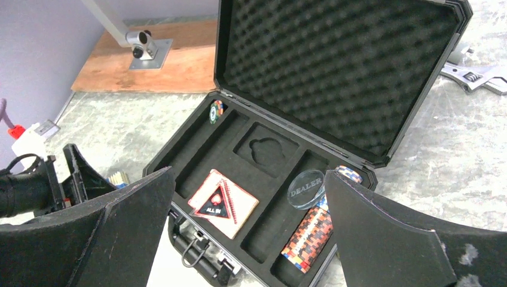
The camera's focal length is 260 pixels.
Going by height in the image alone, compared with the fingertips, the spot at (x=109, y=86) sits higher.
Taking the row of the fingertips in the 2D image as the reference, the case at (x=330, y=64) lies above it.
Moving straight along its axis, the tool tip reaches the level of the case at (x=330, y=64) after 24 cm.
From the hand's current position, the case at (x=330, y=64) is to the right.
